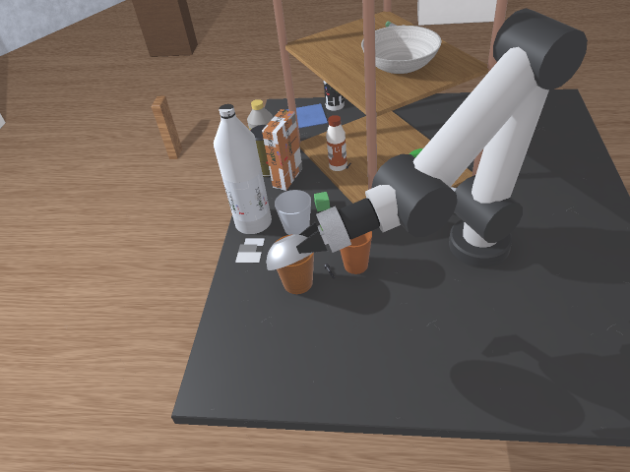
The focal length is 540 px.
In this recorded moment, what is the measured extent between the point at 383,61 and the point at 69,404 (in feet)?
4.934

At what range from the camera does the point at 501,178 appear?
99.4cm

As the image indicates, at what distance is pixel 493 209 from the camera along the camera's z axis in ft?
3.347

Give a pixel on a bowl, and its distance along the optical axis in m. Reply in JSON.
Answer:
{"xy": [285, 252], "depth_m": 0.850}

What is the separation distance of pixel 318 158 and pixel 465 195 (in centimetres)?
47.5

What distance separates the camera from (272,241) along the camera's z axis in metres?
1.232

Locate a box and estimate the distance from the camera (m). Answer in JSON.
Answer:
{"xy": [283, 148], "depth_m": 1.285}

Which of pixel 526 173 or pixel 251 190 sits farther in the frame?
pixel 526 173

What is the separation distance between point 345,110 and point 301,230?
0.535m

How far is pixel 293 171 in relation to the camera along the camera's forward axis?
1370 mm

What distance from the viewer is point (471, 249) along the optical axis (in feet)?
3.643

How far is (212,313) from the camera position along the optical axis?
109.9 centimetres

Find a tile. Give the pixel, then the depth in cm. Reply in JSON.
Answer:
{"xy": [310, 116], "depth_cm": 158.9}

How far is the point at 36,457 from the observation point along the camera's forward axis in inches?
65.69

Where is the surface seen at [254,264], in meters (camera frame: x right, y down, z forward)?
(-0.134, 0.062, 1.186)

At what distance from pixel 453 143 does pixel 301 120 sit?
0.800 meters

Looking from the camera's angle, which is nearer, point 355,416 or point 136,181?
point 355,416

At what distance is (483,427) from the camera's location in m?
0.877

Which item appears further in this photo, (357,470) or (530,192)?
(357,470)

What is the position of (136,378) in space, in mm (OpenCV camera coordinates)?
(-613, 488, 1840)
